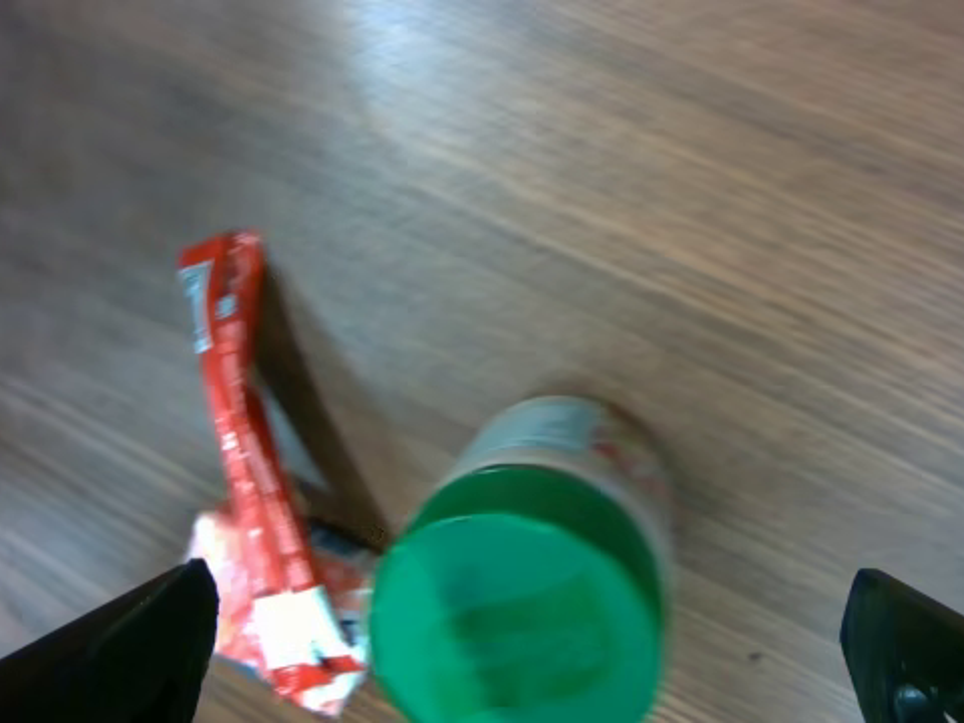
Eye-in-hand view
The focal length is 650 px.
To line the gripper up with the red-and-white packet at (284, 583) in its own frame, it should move 3.1 in left and 3.1 in down.
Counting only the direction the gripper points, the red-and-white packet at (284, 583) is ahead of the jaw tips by 3.4 in.
